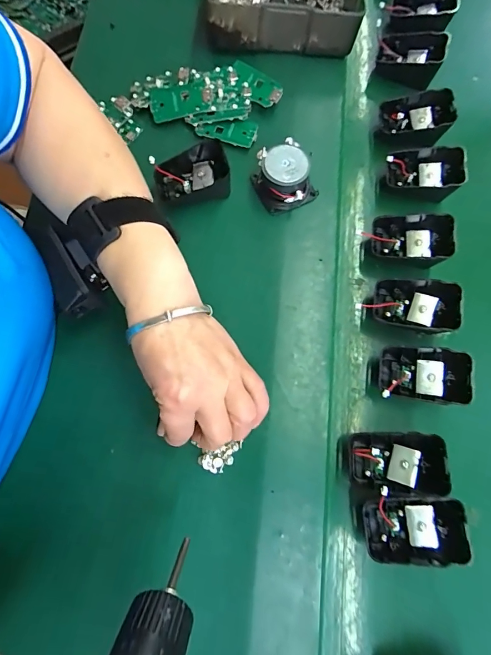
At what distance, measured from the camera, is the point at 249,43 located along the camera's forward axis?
401 millimetres

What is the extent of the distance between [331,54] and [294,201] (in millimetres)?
196

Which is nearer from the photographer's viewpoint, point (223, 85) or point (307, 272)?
point (307, 272)

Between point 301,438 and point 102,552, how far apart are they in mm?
174

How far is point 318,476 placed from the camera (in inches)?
11.73

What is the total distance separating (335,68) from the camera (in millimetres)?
416

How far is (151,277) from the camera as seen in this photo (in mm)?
255

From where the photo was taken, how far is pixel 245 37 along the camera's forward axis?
0.396 meters

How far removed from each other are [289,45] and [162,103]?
0.508ft

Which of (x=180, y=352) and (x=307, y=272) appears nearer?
(x=180, y=352)

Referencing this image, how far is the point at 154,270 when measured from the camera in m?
0.257

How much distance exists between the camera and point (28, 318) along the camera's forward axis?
0.840ft

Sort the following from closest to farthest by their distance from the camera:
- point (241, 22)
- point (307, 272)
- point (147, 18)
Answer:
point (307, 272) → point (241, 22) → point (147, 18)

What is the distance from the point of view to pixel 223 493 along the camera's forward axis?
0.960ft

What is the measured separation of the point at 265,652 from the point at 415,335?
10.73 inches

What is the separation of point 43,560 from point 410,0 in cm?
66.0

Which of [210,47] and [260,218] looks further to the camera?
[210,47]

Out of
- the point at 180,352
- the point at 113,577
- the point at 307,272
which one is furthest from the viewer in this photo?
the point at 307,272

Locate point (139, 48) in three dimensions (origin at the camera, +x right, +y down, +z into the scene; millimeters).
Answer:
(-157, -413, 552)

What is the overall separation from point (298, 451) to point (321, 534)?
63 mm

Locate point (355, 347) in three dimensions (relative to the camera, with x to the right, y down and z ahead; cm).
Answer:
(9.9, 1.8, 33.5)

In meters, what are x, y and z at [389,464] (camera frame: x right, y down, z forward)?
(0.113, 0.107, 0.293)

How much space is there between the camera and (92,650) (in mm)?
243
